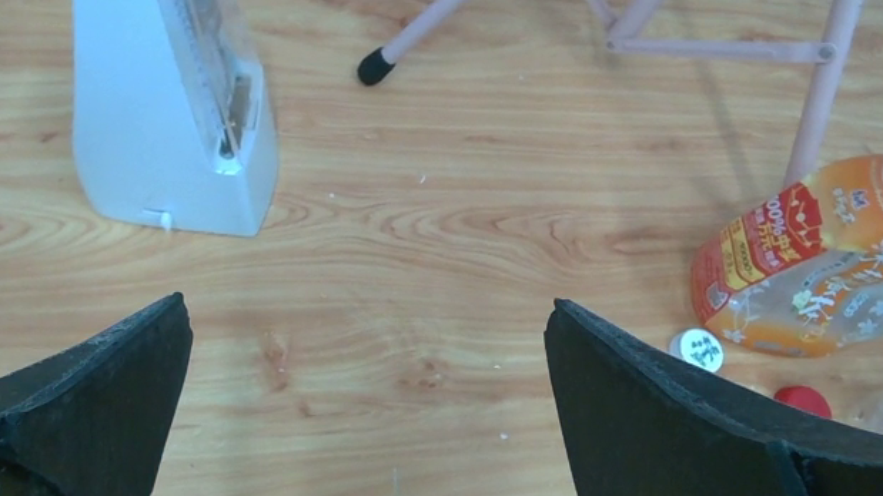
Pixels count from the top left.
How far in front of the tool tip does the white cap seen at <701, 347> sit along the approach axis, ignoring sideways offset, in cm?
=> 11.1 centimeters
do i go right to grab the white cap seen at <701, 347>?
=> yep
